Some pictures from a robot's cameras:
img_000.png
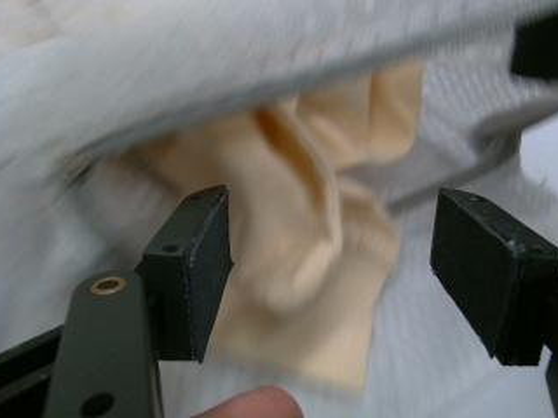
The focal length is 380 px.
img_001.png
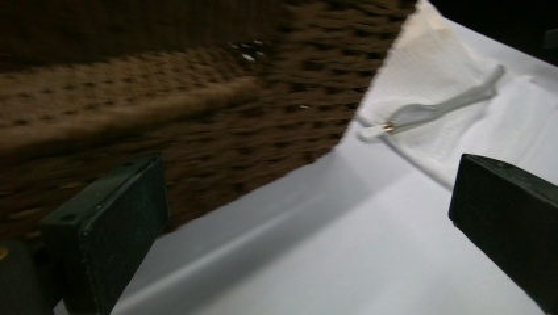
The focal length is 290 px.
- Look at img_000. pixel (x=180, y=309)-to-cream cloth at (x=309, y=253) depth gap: 7.5 centimeters
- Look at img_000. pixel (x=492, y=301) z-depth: 7.3 centimeters
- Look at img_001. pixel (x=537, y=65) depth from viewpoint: 44.7 centimeters
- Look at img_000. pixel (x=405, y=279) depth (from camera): 16.6 centimeters
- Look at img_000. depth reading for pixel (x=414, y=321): 15.6 centimeters
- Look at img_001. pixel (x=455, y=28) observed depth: 50.8 centimeters
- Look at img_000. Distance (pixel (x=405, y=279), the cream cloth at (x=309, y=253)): 5.0 centimeters
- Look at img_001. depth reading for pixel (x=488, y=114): 30.5 centimeters
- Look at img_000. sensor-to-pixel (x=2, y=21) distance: 20.7 centimeters
